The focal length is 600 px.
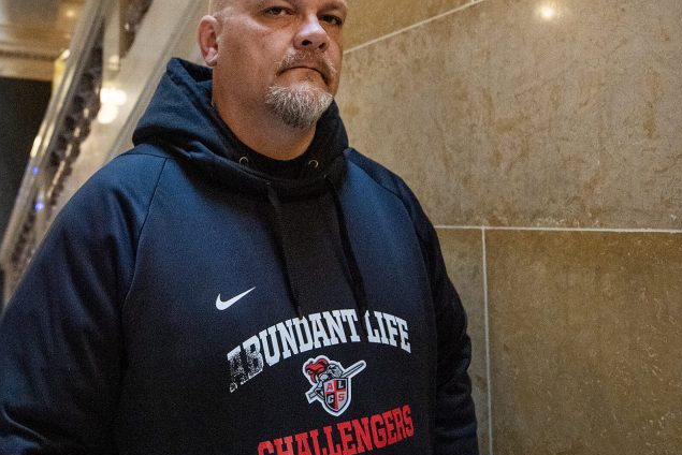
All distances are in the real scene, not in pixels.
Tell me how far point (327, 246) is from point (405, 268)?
0.19 meters

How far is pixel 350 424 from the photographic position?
99 cm

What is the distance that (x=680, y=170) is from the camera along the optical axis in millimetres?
1106

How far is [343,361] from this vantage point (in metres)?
1.02

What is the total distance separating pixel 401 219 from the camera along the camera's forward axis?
4.24 ft

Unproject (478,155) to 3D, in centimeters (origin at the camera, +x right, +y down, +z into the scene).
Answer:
(32, -17, 146)

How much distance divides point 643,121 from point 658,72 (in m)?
0.09

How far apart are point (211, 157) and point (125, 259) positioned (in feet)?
0.77

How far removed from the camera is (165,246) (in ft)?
3.11

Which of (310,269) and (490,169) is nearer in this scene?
(310,269)

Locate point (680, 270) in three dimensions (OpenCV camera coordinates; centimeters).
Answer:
(59, 8, 110)

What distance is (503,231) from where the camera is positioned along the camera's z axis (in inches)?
55.7

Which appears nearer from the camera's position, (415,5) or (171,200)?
(171,200)

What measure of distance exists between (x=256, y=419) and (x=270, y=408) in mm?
28

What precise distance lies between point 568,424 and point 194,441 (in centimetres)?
79

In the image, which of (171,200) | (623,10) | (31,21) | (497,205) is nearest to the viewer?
(171,200)

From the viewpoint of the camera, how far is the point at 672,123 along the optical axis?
1113mm

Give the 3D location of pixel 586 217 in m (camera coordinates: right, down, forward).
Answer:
(0.49, -0.02, 1.24)

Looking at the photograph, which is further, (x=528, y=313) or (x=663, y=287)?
(x=528, y=313)

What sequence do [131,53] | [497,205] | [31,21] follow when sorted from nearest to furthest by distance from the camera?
[497,205] → [131,53] → [31,21]

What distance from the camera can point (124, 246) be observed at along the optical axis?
36.5 inches

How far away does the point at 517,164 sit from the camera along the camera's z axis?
1371mm

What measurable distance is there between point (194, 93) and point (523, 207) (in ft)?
2.48
